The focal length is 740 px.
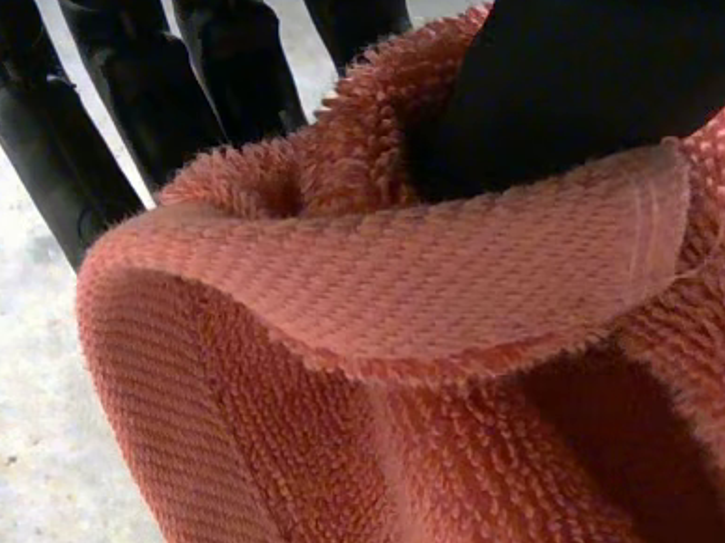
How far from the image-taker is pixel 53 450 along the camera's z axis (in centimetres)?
72.0

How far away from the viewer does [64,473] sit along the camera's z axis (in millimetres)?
709

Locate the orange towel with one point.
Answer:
(466, 456)

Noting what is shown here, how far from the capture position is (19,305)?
81.3 centimetres

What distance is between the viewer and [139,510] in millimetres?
706

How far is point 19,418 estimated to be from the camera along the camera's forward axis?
73.1 centimetres

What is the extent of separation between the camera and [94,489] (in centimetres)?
70.6

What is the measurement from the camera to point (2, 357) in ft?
2.521

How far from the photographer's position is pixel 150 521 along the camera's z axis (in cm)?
70.3
